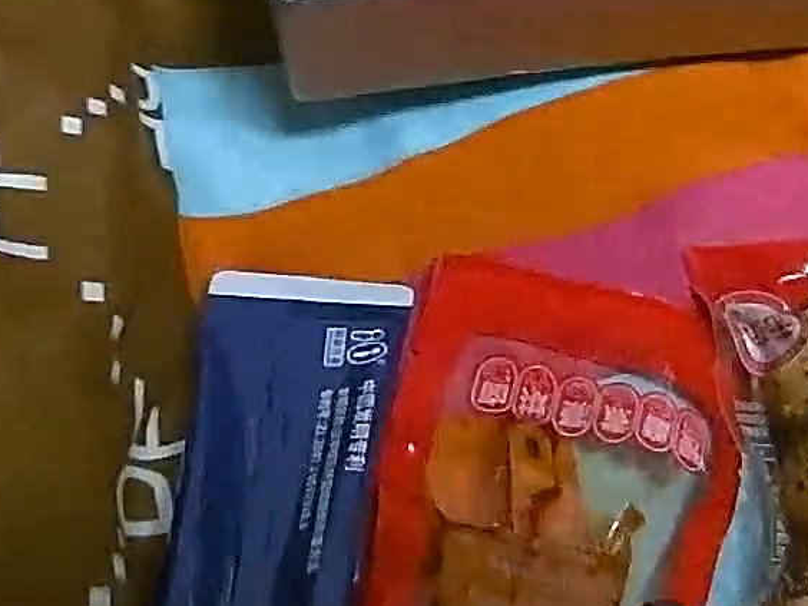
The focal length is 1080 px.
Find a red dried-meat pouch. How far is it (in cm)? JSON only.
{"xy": [537, 510], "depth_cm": 20.4}
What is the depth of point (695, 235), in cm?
23.6
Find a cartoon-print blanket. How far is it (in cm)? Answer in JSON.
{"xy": [552, 168], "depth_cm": 25.4}
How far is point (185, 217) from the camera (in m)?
0.262
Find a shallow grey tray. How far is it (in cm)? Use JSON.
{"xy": [765, 15], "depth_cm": 24.2}
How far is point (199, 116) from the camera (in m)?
0.274
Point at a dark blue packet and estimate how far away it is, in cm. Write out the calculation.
Location: (265, 510)
Opposite edges: (167, 571), (353, 603)
Span in pixels = √((353 − 167)² + (603 − 571)²) = 189 px
Actual span ≈ 3.4 cm
Depth = focal length × actual span / span in pixels = 1080 × 3.4 / 189 = 19.4 cm
